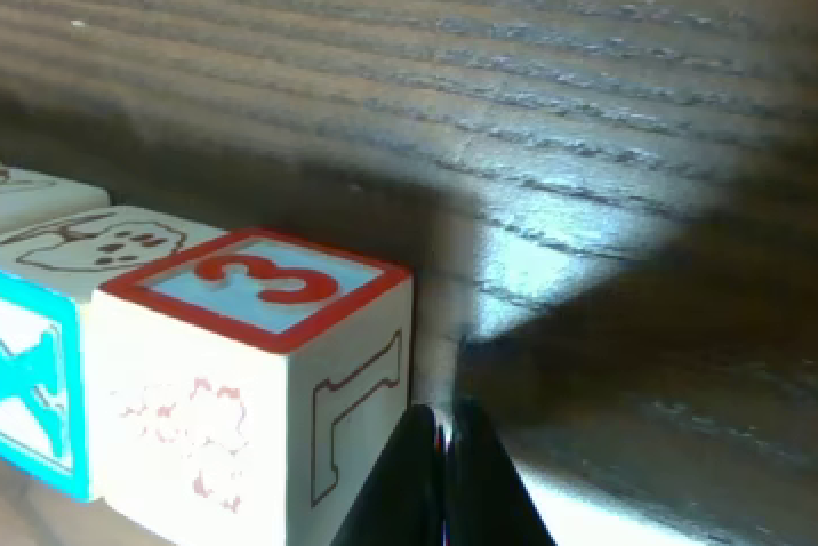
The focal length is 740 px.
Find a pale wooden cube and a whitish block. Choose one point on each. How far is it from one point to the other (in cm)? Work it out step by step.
Pale wooden cube: at (250, 332), depth ≈ 8.0 cm
Whitish block: at (21, 277), depth ≈ 9.4 cm
Offset across the image ≈ 3.3 cm
Depth offset = 9.4 - 8.0 = 1.4 cm
Straight-line distance = √(offset across the image² + depth offset²) = √(3.3² + 1.4²) = 3.6 cm
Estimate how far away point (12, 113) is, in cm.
13.7
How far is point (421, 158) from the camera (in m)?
0.097
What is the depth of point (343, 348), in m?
0.085
